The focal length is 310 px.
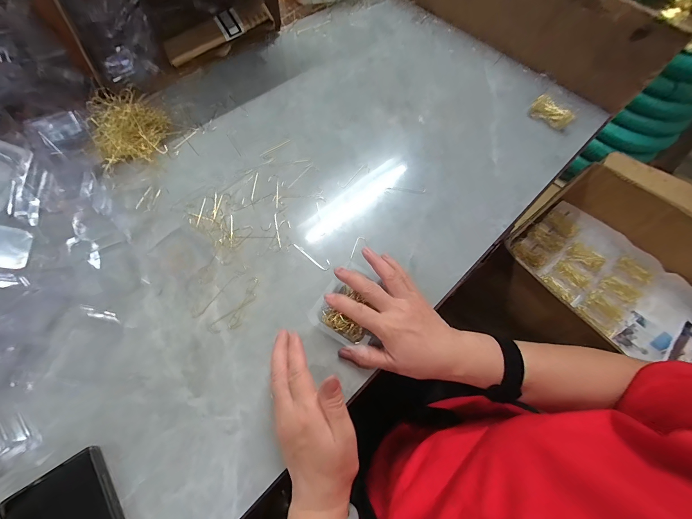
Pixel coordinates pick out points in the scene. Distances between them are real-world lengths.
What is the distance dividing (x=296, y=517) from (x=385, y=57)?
73.4 centimetres

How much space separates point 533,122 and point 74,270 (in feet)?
2.479

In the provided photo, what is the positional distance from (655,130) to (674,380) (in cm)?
182.1

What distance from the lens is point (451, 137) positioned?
1.673 feet

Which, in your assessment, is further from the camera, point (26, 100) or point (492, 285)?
point (492, 285)

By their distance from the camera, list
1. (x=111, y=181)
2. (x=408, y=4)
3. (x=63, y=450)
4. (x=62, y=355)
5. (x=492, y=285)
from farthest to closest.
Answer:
(x=408, y=4) > (x=492, y=285) > (x=111, y=181) > (x=62, y=355) > (x=63, y=450)

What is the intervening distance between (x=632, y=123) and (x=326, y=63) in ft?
5.170

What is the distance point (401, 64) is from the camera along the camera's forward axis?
0.610m

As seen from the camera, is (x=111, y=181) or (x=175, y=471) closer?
(x=175, y=471)

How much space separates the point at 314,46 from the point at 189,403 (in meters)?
0.673

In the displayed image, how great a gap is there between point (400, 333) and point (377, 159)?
11.49 inches

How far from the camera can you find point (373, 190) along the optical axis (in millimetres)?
455

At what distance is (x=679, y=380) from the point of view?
0.837ft

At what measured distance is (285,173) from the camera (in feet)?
1.519

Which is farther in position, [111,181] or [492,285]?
[492,285]

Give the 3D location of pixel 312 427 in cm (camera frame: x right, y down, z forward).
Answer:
(-2.9, 14.4, 26.2)

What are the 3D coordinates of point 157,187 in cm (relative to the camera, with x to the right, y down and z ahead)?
(-26.7, -10.3, 43.5)

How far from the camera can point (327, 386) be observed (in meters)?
0.259

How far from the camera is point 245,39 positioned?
0.560 m

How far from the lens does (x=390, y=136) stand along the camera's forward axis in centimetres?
52.1

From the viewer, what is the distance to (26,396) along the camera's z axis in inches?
12.16

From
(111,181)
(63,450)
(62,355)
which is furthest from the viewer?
(111,181)

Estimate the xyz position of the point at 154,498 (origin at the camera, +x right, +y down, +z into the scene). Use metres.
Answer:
(-0.175, 0.219, 0.281)
